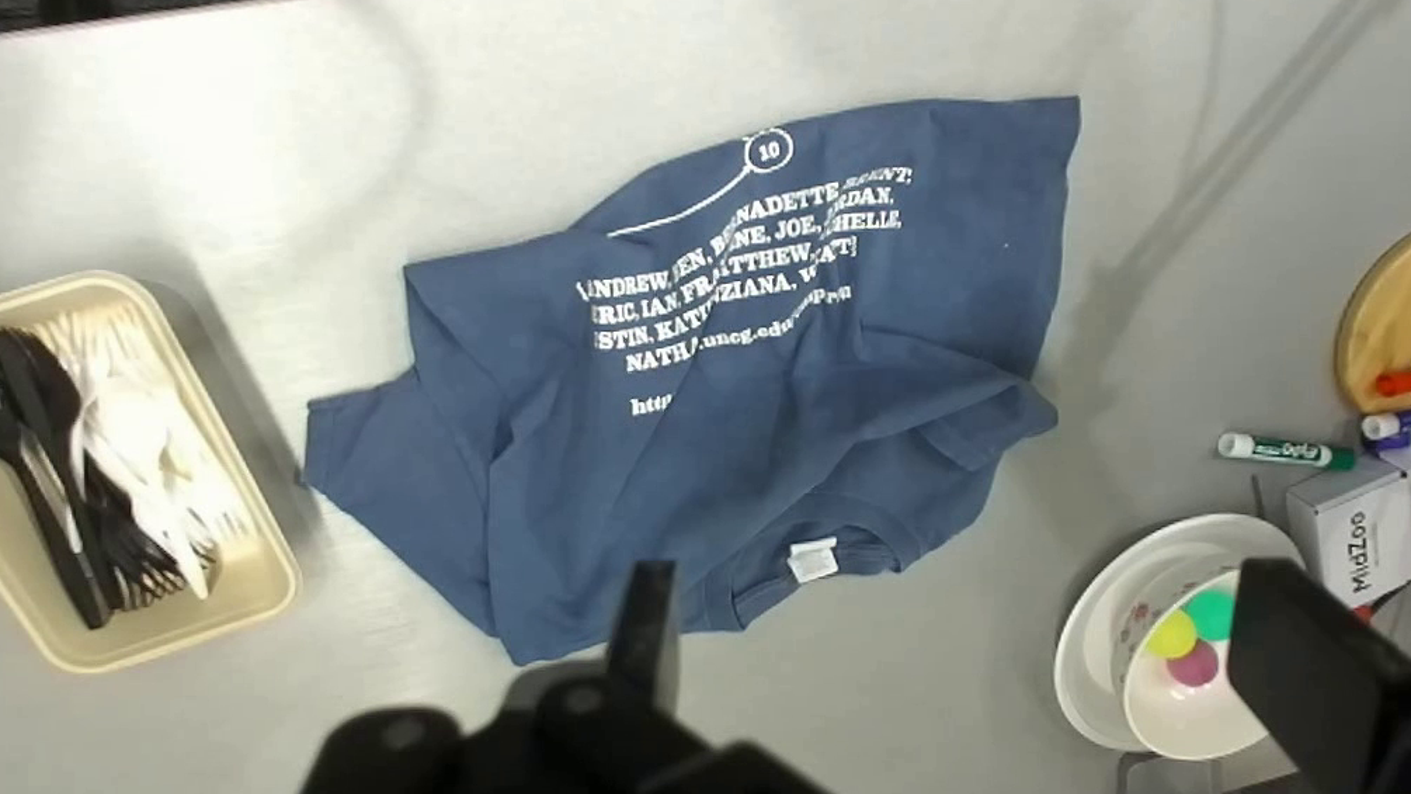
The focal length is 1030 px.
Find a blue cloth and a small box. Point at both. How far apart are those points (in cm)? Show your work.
Blue cloth: at (712, 387), depth ≈ 66.2 cm
Small box: at (1368, 506), depth ≈ 81.4 cm
Gap across the image ≈ 51.9 cm
Depth gap = 81.4 − 66.2 = 15.2 cm
Total distance = √(gap across the image² + depth gap²) = √(51.9² + 15.2²) = 54.1 cm
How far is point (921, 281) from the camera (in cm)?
68.3
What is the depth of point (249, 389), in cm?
62.4
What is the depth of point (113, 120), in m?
0.548
